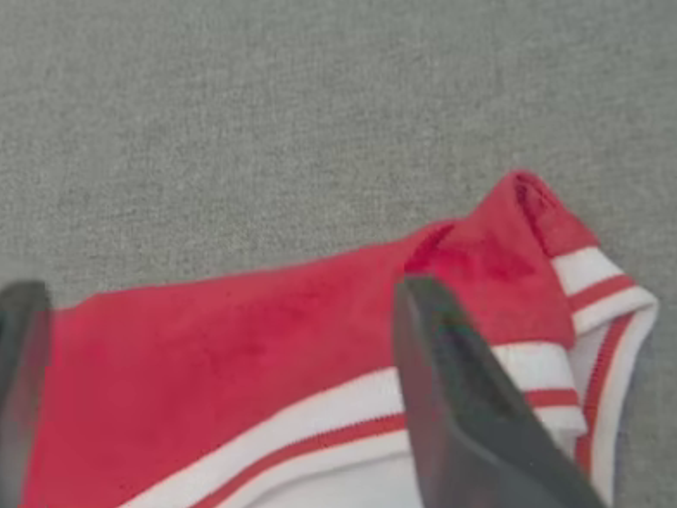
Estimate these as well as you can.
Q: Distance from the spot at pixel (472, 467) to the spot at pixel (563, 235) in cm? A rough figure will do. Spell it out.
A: Eleven centimetres
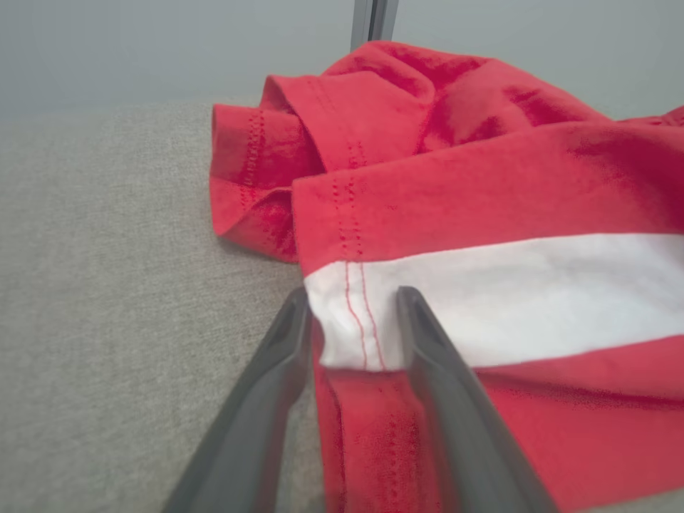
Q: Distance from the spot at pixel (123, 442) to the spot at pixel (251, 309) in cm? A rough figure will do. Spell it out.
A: Five centimetres
